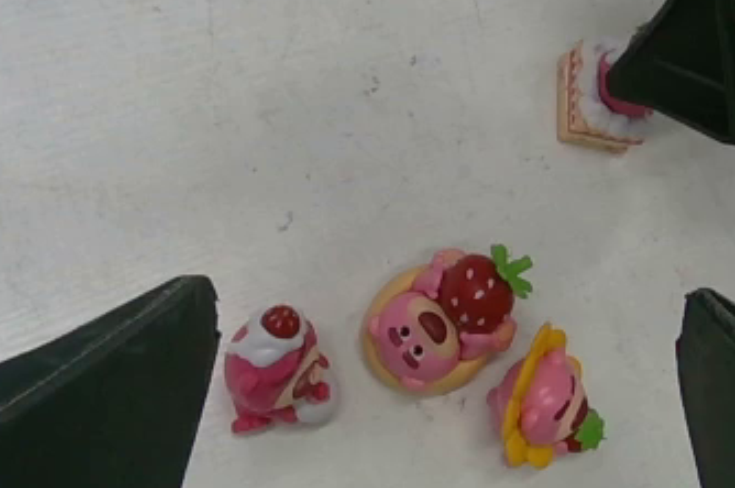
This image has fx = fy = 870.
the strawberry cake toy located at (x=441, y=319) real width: 4.8 centimeters
